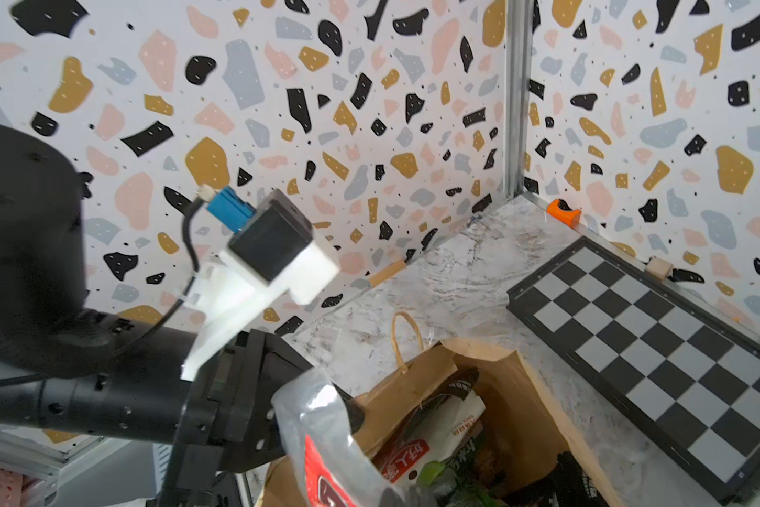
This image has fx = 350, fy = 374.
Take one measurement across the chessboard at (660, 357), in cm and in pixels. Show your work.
Physical size ≈ 18.5 cm
Opposite edges: (616, 406), (704, 310)
Size in the image = sqrt((704 - 616)^2 + (406 - 310)^2) = 130 px
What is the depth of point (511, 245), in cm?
69.0
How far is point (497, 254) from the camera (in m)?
0.686
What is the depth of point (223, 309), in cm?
17.1
